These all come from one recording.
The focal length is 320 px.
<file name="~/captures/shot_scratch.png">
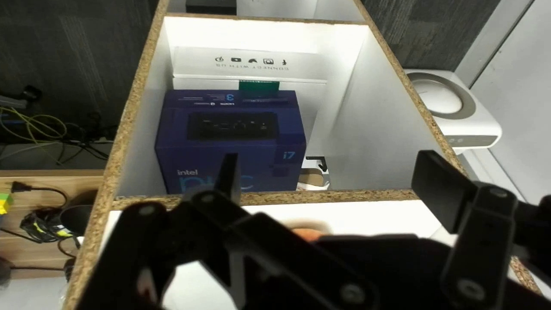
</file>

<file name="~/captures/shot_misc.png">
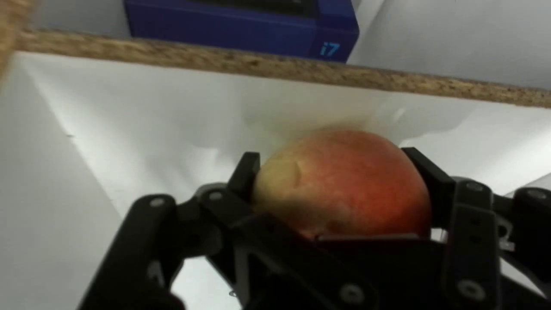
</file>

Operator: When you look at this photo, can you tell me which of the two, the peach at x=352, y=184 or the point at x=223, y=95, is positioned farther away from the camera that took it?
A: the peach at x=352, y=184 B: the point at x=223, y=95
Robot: B
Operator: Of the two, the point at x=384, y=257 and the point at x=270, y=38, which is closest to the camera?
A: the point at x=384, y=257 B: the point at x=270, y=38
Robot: A
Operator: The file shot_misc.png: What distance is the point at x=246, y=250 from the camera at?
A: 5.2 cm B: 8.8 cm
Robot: B
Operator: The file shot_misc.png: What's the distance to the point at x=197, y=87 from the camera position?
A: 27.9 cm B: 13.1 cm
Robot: B
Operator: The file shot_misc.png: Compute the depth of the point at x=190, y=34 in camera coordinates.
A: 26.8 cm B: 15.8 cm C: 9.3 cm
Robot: A
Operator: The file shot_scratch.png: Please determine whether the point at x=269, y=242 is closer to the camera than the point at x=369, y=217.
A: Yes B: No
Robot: A
